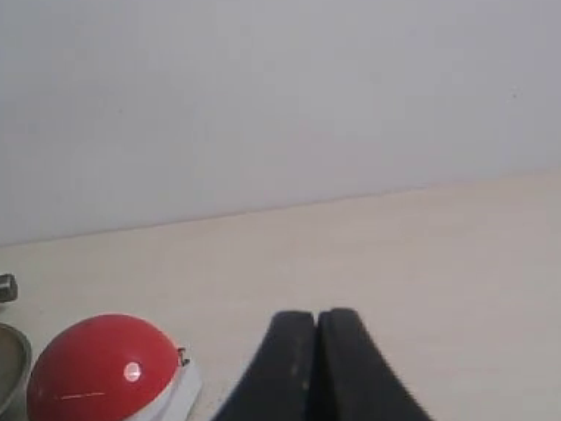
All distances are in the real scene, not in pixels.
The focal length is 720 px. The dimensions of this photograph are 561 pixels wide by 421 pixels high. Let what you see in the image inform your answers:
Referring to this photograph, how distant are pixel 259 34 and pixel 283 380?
592mm

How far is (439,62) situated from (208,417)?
1.211 feet

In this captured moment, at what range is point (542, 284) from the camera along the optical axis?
0.52 metres

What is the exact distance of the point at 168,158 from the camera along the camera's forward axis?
72.9 cm

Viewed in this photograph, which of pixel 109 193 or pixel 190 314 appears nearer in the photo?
pixel 190 314

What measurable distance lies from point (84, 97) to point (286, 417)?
0.66m

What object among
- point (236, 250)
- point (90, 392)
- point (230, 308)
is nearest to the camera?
point (90, 392)

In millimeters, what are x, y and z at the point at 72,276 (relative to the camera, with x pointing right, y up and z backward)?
(-192, -60, -690)

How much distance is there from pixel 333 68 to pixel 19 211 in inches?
14.35

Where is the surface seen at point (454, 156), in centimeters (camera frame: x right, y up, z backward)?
(16.7, 5.2, -68.9)

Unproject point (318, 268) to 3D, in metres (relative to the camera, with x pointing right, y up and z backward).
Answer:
(0.032, -0.048, -0.605)

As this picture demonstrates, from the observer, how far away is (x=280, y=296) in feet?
1.90

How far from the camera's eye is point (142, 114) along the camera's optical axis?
2.324 ft

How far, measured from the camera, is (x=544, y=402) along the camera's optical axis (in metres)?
0.42

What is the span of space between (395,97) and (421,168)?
78 mm

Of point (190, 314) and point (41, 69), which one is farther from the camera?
point (41, 69)

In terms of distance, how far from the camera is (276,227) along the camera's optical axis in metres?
0.69

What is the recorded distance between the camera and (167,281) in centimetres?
64.1

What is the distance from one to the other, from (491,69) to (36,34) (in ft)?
1.38

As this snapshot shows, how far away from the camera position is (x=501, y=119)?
66.6 cm

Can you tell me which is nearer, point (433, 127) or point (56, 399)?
point (56, 399)

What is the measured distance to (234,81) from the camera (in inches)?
26.84

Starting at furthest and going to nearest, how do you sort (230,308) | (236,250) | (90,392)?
(236,250), (230,308), (90,392)
